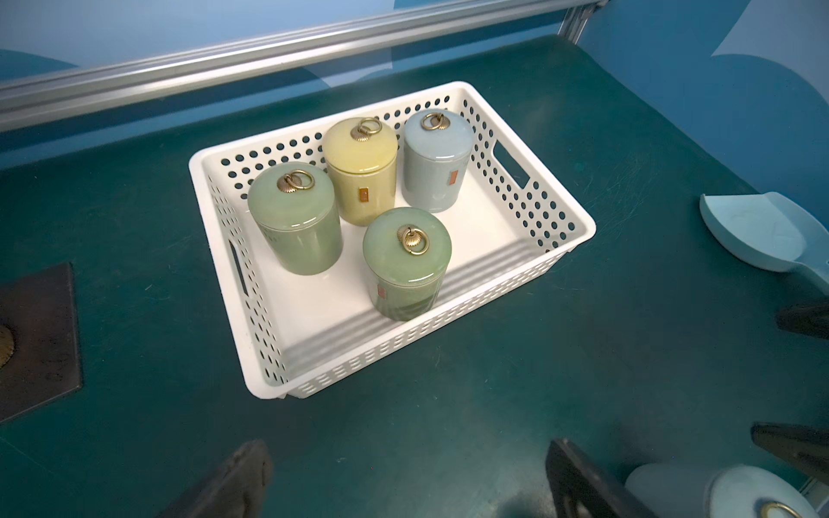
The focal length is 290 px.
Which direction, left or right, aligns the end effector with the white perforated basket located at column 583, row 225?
right

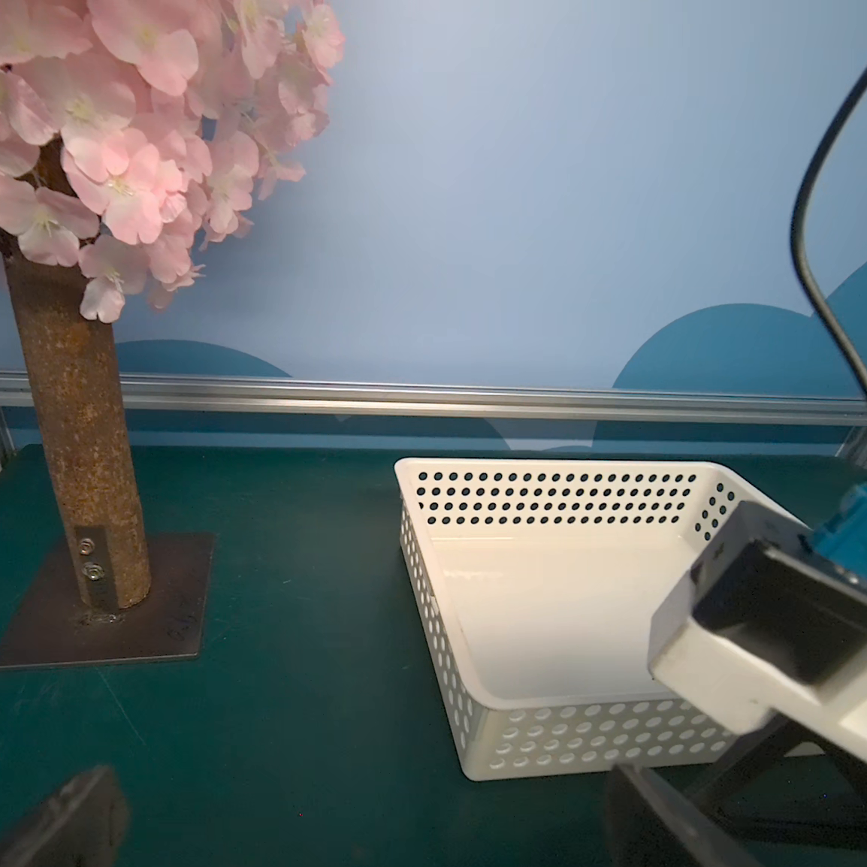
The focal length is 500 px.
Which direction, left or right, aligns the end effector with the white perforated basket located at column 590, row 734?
right

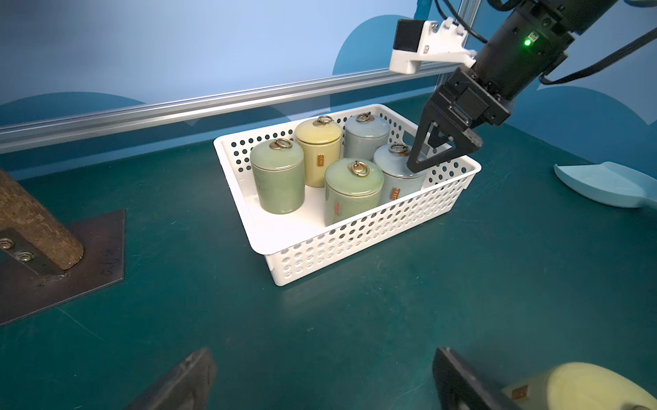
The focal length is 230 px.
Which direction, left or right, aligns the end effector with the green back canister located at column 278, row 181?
left

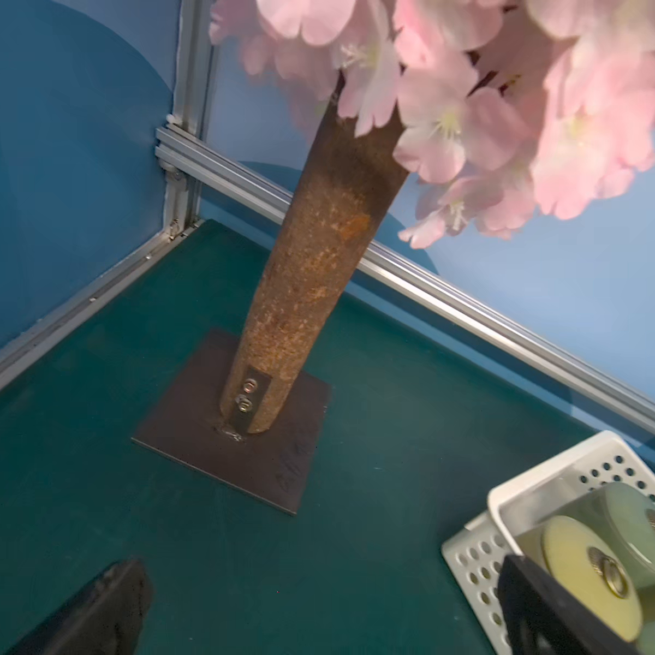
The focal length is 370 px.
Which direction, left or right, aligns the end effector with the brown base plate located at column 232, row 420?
left

